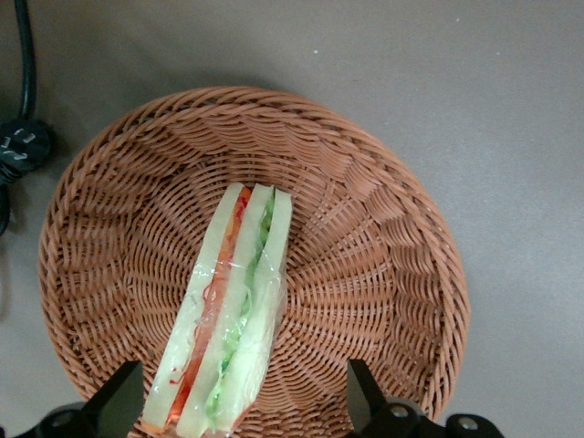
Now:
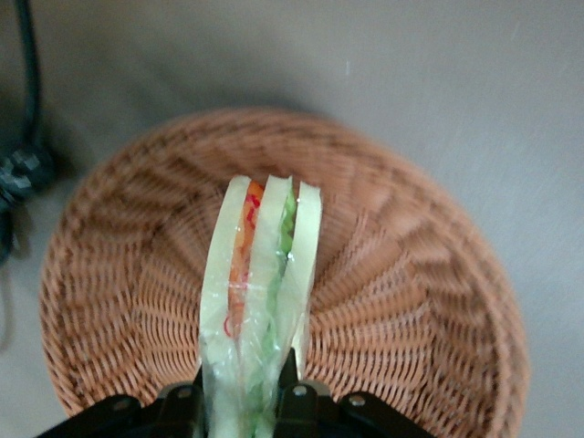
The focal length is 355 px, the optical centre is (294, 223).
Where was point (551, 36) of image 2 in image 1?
[487, 26]
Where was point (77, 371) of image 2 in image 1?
[73, 330]
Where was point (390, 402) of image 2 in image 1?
[356, 354]
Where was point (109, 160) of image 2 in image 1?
[104, 132]
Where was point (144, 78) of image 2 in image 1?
[134, 62]
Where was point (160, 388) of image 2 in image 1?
[151, 349]
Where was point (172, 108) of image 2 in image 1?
[159, 89]
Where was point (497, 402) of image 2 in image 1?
[444, 338]
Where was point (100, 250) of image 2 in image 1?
[94, 219]
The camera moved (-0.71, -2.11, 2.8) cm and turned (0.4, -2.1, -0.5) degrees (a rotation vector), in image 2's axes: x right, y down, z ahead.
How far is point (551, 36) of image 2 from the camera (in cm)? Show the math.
In image 1: (487, 26)
Lens distortion: small
Without the rotation = (487, 26) rotated by (-0.4, 2.1, 0.5) degrees = (505, 27)
Shift in x = 505 − 551 = -46 px
Pixels from centre = 505 − 294 = 211 px
Depth = (focal length × move right − pixels from centre × move ahead) / shift = (355 × (-0.71) − 211 × 2.8) / (-46) = (-252.05 − 590.8) / (-46) = -842.85 / (-46) = 18.3 cm
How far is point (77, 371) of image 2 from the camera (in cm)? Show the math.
In image 1: (73, 330)
Lens distortion: small
Without the rotation = (73, 330) rotated by (-0.4, 2.1, 0.5) degrees = (89, 329)
Shift in y = 329 − 371 = -42 px
Pixels from centre = 329 − 223 = 106 px
Depth = (focal length × move down − pixels from centre × move ahead) / shift = (355 × (-2.11) − 106 × 2.8) / (-42) = (-749.05 − 296.8) / (-42) = -1045.85 / (-42) = 24.9 cm
